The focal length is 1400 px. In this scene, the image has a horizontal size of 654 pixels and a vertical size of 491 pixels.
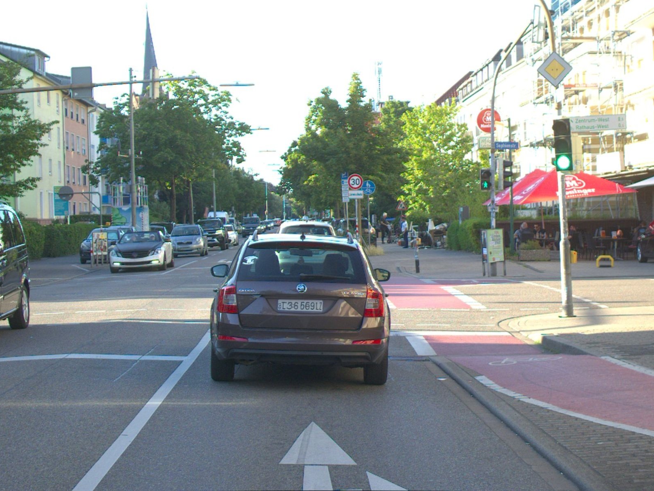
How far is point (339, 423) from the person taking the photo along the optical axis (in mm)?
11107

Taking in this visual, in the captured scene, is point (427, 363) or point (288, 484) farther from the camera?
point (427, 363)

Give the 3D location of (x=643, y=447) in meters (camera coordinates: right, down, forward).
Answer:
(2.12, 1.34, 9.38)

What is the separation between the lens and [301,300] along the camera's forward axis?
12447 millimetres

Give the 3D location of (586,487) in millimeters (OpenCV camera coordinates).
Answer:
(1507, 1397, 8137)

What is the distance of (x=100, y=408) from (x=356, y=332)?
7.84 feet

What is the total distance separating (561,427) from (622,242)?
125 ft

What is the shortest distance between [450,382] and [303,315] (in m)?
2.69

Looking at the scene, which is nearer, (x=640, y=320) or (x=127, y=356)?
(x=127, y=356)

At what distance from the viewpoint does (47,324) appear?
21.6 m

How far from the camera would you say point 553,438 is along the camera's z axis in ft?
33.3

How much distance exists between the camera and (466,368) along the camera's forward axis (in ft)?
51.0

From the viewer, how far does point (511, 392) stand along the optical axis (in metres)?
13.0

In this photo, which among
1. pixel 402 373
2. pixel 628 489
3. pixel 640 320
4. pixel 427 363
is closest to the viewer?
pixel 628 489

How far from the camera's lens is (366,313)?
12492 millimetres

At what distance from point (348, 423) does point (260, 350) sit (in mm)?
1582

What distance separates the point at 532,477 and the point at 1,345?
10.9m

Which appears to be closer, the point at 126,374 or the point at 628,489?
the point at 628,489

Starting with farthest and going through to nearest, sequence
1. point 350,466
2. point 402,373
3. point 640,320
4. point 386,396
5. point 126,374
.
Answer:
point 640,320, point 402,373, point 126,374, point 386,396, point 350,466

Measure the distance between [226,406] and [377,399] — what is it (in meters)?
1.46

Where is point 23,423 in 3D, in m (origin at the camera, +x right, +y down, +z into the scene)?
(-2.33, 1.35, 10.76)

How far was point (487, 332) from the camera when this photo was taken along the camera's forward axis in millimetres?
20117

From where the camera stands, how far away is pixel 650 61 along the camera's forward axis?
57.9 meters
